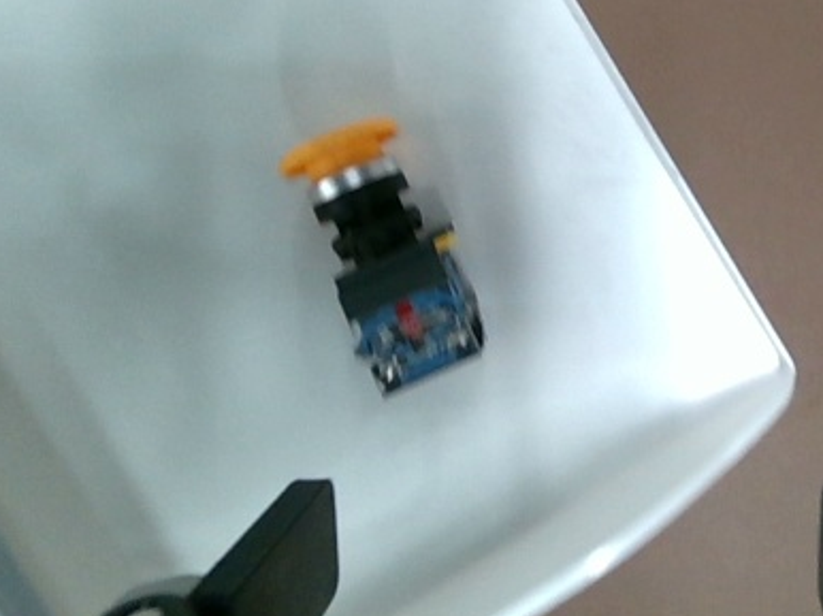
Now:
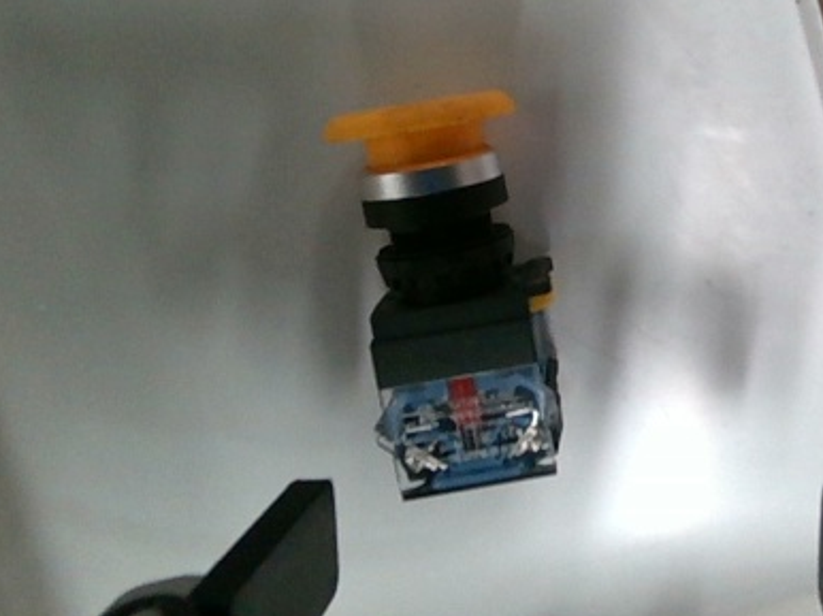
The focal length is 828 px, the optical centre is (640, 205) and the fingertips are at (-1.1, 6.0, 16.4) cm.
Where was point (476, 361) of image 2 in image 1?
[408, 289]
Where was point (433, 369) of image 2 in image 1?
[382, 301]
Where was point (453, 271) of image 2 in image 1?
[378, 233]
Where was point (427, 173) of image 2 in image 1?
[348, 176]
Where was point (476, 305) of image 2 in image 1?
[400, 253]
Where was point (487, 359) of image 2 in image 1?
[415, 285]
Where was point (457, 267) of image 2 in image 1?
[381, 230]
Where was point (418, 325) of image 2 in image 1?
[365, 274]
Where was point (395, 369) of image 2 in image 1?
[357, 307]
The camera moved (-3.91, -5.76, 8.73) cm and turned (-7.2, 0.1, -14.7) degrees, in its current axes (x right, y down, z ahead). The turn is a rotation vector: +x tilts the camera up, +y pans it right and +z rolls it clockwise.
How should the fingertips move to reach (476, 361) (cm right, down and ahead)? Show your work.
Same point in image 1: (408, 289)
Lens distortion: small
Without the rotation = (408, 289) rotated by (7.2, -0.1, 14.7) degrees = (406, 124)
Shift in y = 124 - 361 = -237 px
Pixels from centre = 124 - 205 = -81 px
Depth = (focal length × move down - pixels from centre × move ahead) / shift = (828 × (-5.76) - (-81) × 8.73) / (-237) = (-4769.28 - (-707.13)) / (-237) = -4062.15 / (-237) = 17.1 cm
Right of the camera = (x - centre x) × depth / focal length = (476 - 640) × 17.1 / 828 = -3.4 cm
Down from the camera = (y - centre y) × depth / focal length = (361 - 205) × 17.1 / 828 = 3.2 cm
Offset = (right, down, depth) - fingertips = (-3.4, 3.2, 17.1) - (-1.1, 6.0, 16.4) = (-2.3, -2.8, 0.7) cm
If I closed now, would that point be between the fingertips? no
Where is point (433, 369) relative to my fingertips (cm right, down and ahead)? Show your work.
Same point in image 1: (382, 301)
Lens distortion: small
Without the rotation = (382, 301) rotated by (7.2, -0.1, 14.7) degrees = (378, 129)
Shift in y = 129 - 369 = -240 px
Pixels from centre = 129 - 205 = -76 px
Depth = (focal length × move down - pixels from centre × move ahead) / shift = (828 × (-5.76) - (-76) × 8.73) / (-240) = (-4769.28 - (-663.48)) / (-240) = -4105.8 / (-240) = 17.1 cm
Right of the camera = (x - centre x) × depth / focal length = (433 - 640) × 17.1 / 828 = -4.3 cm
Down from the camera = (y - centre y) × depth / focal length = (369 - 205) × 17.1 / 828 = 3.4 cm
Offset = (right, down, depth) - fingertips = (-4.3, 3.4, 17.1) - (-1.1, 6.0, 16.4) = (-3.2, -2.6, 0.7) cm
If I closed now, would that point be between the fingertips? no
